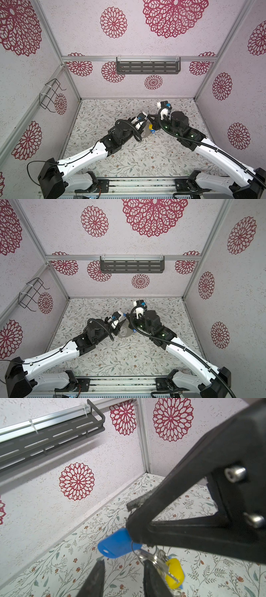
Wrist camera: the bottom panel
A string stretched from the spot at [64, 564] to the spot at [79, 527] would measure 6.5 inches.
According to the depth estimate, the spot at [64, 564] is 17.3 inches from the camera.
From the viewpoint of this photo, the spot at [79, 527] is 22.5 inches away.
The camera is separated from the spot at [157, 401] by 23.9 inches.
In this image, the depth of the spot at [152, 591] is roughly 2.8 inches.
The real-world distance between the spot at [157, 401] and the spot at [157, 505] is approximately 27.6 inches.
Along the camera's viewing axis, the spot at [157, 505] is 2.9 inches out.
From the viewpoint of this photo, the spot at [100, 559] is 17.0 inches away.
